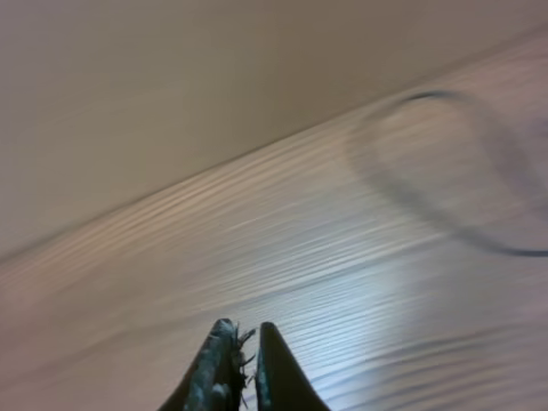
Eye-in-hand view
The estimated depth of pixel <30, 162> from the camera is 35.4 cm.
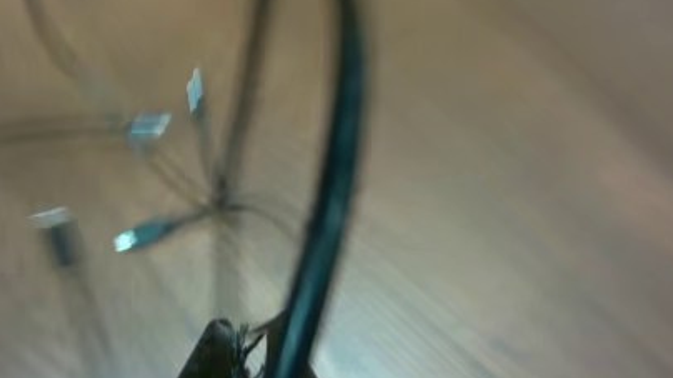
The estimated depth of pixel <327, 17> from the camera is 55.9 cm.
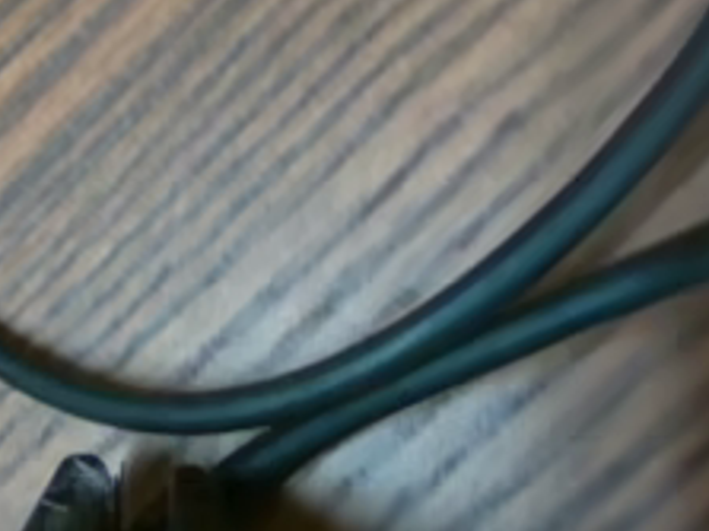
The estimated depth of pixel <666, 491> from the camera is 9.6 cm.
